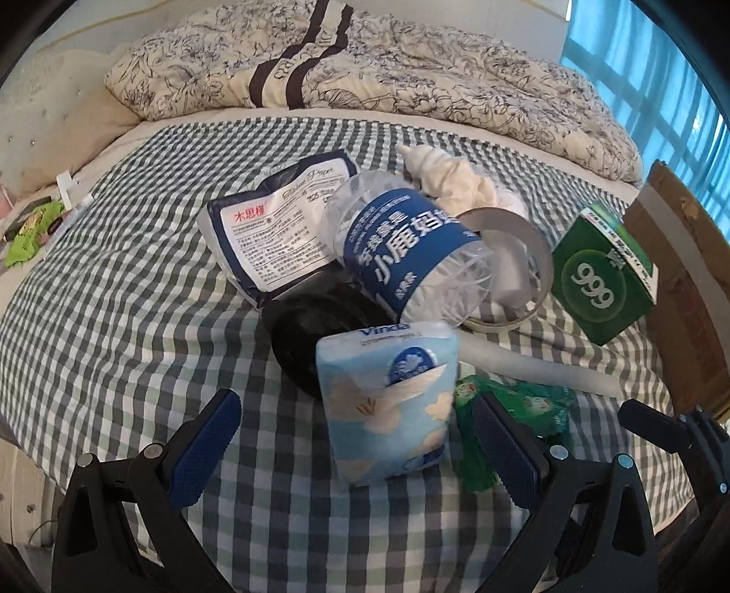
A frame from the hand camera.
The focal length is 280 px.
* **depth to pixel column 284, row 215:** 0.173 m.
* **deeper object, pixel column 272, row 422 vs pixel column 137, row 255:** Pixel column 137, row 255.
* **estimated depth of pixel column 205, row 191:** 0.254 m.
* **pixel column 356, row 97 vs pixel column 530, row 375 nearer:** Pixel column 530, row 375.
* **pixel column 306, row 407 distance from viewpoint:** 0.140 m.
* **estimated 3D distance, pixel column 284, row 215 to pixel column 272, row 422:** 0.127 m.
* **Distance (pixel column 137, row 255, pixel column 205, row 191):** 0.103 m.
